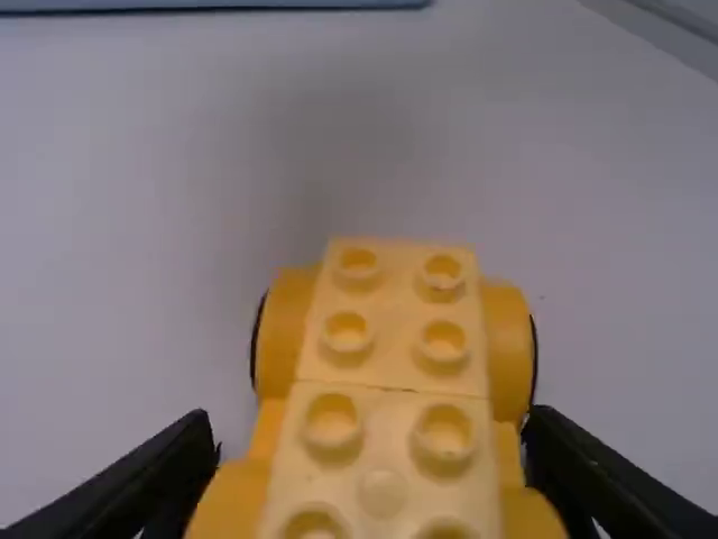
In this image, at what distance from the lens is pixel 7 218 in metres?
0.158

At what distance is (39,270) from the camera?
140mm

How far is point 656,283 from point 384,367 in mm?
116

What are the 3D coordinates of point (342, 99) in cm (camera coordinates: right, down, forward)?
(-1.4, -9.3, 23.4)

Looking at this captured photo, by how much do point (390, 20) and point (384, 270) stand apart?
1.033 feet

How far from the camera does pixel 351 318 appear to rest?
0.078 metres

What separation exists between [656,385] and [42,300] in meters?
0.177

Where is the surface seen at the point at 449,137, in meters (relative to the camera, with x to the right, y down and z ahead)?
(0.038, -0.064, 0.207)

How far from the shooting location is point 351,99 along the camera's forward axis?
234 mm

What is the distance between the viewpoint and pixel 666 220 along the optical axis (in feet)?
0.544

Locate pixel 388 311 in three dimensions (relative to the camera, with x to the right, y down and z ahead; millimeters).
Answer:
(4, 7, 79)

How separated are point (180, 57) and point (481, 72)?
18.8cm

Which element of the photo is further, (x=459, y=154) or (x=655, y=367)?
(x=459, y=154)

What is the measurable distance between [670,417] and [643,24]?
327mm

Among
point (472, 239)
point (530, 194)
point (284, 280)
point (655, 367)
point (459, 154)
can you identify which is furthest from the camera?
point (459, 154)

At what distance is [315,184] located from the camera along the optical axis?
17.7 cm

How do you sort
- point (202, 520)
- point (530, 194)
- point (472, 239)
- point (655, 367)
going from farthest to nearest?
point (530, 194), point (472, 239), point (655, 367), point (202, 520)

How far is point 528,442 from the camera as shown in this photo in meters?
0.093

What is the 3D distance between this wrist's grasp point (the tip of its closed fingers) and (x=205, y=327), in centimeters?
5.9

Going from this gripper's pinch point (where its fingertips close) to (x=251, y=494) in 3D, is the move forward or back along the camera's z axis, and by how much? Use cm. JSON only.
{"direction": "back", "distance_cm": 2.9}

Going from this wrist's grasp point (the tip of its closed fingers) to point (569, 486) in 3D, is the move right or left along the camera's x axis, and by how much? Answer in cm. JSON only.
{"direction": "right", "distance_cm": 3.4}

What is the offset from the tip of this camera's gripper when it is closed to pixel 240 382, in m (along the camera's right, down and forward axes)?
(-0.034, -0.006, 0.019)

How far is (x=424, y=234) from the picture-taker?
0.156 meters

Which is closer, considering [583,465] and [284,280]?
[583,465]

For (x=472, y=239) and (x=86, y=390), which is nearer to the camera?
(x=86, y=390)

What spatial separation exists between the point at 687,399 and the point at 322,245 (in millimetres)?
114

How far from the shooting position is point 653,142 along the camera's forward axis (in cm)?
21.0
